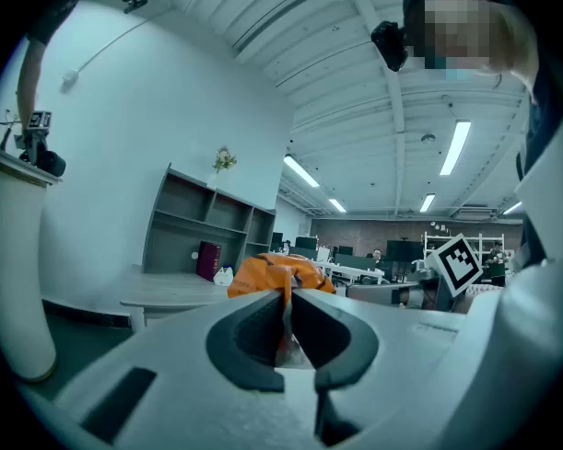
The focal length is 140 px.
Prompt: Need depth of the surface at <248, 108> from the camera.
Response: 1.05 m.

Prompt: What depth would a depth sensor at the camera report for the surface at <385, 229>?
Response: 4.18 m.

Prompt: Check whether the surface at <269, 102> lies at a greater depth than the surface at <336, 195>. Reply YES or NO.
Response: NO.

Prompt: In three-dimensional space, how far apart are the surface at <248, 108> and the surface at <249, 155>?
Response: 0.49 m.

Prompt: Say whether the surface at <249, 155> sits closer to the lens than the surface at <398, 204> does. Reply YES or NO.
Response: YES.

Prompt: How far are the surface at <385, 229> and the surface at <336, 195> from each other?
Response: 2.20 m.

